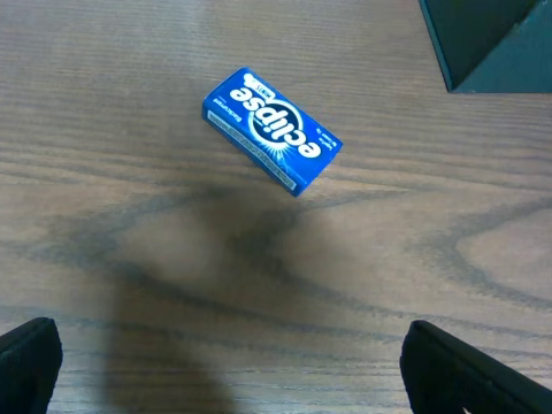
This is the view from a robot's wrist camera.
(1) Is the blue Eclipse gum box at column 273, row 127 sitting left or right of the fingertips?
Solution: right
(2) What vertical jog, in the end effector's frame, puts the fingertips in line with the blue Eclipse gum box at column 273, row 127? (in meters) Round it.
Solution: up: 0.02 m
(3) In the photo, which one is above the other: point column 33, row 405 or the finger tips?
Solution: the finger tips
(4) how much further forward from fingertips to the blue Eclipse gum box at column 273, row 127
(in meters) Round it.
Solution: 0.14 m
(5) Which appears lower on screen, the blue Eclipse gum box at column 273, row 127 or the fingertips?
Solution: the fingertips
